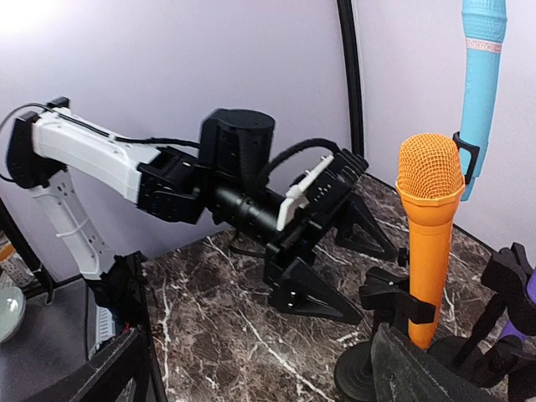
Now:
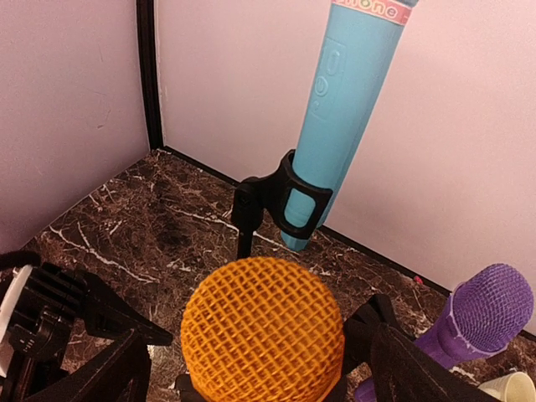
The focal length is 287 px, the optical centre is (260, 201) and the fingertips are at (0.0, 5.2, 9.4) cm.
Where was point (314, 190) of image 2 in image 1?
[470, 146]
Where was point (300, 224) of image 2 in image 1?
[462, 170]
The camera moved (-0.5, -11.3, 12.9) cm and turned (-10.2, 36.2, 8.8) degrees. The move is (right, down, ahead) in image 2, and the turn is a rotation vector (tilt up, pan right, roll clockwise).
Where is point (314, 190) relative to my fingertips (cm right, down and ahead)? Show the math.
Match in image 1: (470, 146)
Lens distortion: too large to triangulate
Depth ≈ 15.8 cm
Right of the camera = (x − centre x) × depth ÷ focal length = (314 − 260) × 15.8 ÷ 287 = 3.0 cm
Down from the camera = (y − centre y) × depth ÷ focal length = (190 − 201) × 15.8 ÷ 287 = -0.6 cm
Offset = (right, down, depth) − fingertips = (3.0, -0.6, 15.8) − (0.0, 5.2, 9.4) = (3.0, -5.8, 6.4) cm
Between the fingers? no
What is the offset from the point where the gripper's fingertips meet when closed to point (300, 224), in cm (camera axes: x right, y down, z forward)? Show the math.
Match in image 1: (462, 170)
Lens distortion: too large to triangulate
Depth ≈ 17.9 cm
Right of the camera = (x − centre x) × depth ÷ focal length = (300 − 260) × 17.9 ÷ 287 = 2.5 cm
Down from the camera = (y − centre y) × depth ÷ focal length = (224 − 201) × 17.9 ÷ 287 = 1.4 cm
Offset = (right, down, depth) − fingertips = (2.5, 1.4, 17.9) − (0.0, 5.2, 9.4) = (2.5, -3.8, 8.5) cm
Between the fingers? no
